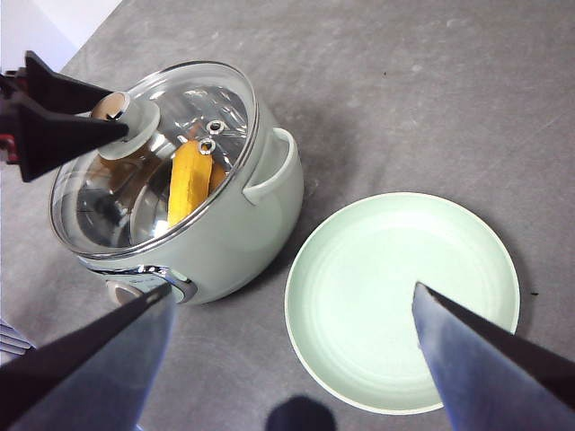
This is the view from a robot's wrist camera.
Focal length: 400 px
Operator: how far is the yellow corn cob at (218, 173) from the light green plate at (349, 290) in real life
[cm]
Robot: Around 21.1 centimeters, point to point.
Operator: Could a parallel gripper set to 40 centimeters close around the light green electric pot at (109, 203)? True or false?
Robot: True.
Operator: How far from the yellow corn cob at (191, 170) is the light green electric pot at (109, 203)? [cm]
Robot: I get 9.6 centimeters.
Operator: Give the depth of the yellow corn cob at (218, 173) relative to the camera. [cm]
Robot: 48.5 centimeters or so.
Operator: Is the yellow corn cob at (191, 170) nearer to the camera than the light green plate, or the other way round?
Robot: It looks like the light green plate is nearer.
